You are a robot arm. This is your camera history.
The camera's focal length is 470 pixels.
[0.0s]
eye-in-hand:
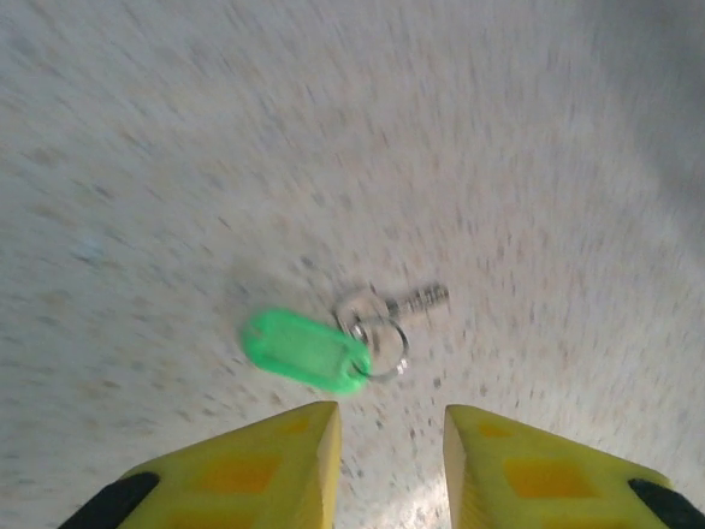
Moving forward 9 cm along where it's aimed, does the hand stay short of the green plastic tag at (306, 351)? No
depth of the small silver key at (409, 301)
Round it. Roughly 20 cm
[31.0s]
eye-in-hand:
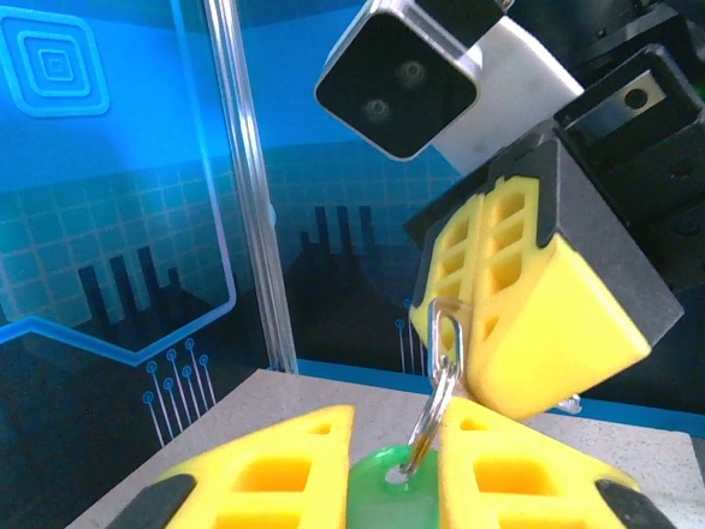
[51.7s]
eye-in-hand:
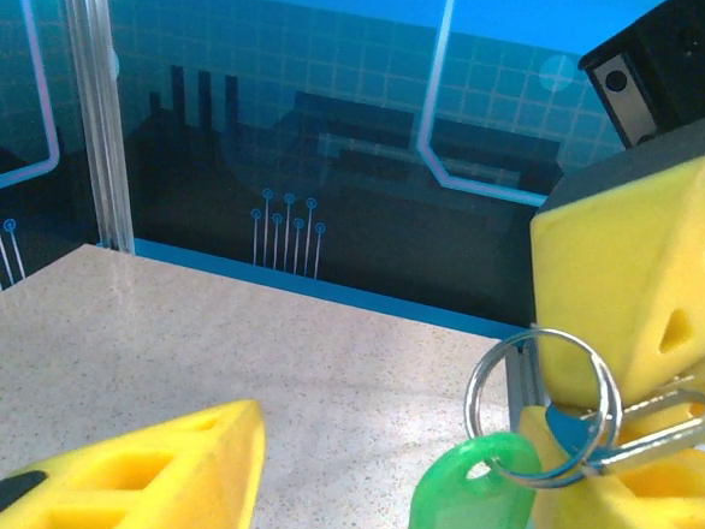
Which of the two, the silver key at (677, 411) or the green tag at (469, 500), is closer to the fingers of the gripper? The green tag
